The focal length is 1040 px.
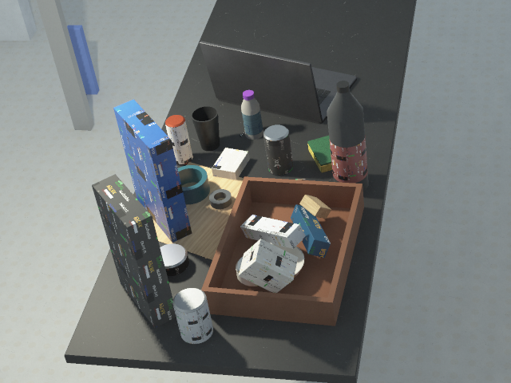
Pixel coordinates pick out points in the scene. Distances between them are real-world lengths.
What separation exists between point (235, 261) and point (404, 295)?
125.9 cm

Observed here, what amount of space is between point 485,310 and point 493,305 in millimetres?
38

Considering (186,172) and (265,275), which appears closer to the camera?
(265,275)

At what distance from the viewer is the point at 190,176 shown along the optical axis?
2735mm

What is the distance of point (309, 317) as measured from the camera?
230.3 centimetres

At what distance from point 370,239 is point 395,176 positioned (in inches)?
64.04

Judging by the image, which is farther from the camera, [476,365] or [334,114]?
[476,365]

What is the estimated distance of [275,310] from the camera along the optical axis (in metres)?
2.315

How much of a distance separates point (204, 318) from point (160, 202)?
36.7cm

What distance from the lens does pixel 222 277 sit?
96.05 inches

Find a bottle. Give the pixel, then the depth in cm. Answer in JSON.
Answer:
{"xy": [251, 116], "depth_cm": 280.8}

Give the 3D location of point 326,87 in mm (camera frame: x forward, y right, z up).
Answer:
(2985, 205, 299)

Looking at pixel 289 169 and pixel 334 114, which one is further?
pixel 289 169

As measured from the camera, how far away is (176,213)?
99.61 inches

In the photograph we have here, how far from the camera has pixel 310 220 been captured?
2479 millimetres

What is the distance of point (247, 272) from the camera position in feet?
7.483

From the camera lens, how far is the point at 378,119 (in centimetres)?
285.9

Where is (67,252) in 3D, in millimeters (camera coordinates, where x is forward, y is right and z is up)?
(3992, -721, -234)
